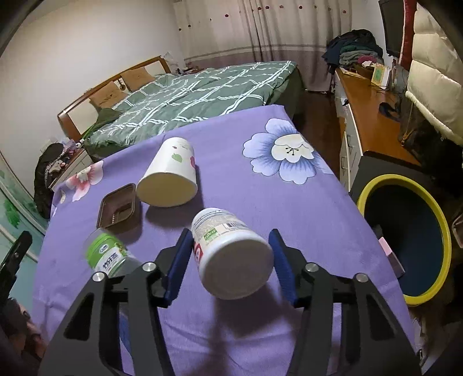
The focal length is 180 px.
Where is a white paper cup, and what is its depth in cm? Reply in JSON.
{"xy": [171, 176], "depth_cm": 19.1}
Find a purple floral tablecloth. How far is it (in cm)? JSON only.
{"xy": [260, 184], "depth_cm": 21.9}
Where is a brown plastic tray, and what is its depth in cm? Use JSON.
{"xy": [117, 209], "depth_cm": 24.3}
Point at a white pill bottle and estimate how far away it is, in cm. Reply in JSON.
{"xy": [229, 252], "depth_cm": 8.8}
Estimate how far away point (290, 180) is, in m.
0.21
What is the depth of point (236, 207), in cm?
20.5
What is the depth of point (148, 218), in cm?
22.1
